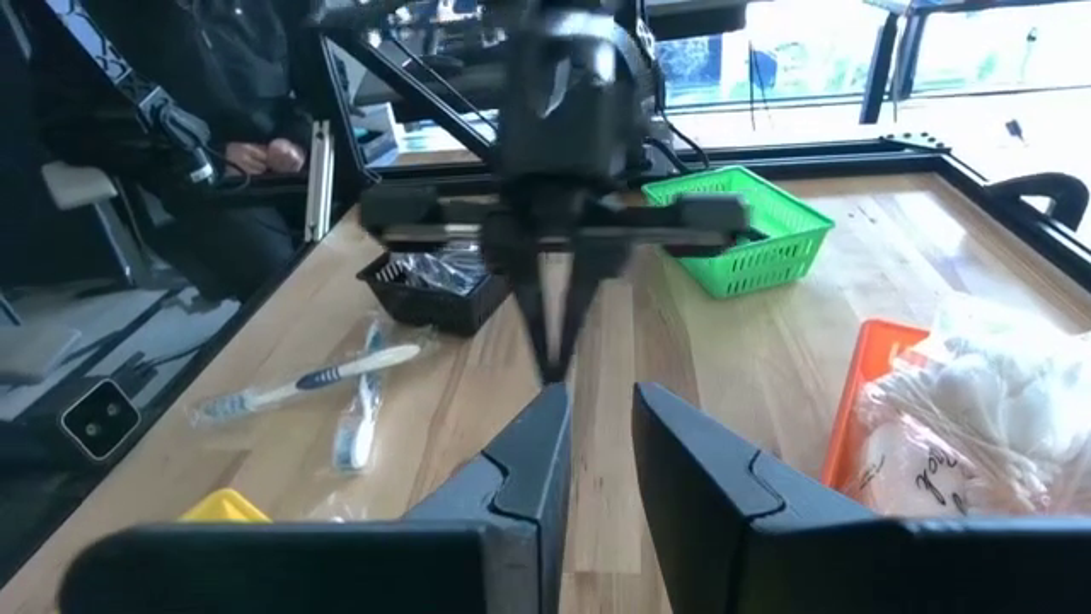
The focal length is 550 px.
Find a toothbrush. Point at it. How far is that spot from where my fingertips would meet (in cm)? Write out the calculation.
Where the fingertips would meet: pixel (609, 399), depth ~ 10.9 cm
Toothbrush: pixel (248, 401), depth ~ 40.8 cm
Forward = object depth - fingertip depth = 40.8 - 10.9 = 29.9 cm
Right of the fingertips ~ -24.1 cm
Down from the fingertips ~ 5.3 cm
Total distance = sqrt(forward**2 + right**2 + down**2) = sqrt(29.9**2 + (-24.1)**2 + 5.3**2) = 38.8 cm
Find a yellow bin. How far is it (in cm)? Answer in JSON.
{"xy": [225, 505], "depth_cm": 27.2}
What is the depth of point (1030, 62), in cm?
288.9
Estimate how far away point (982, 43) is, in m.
2.88
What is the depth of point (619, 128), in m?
0.21
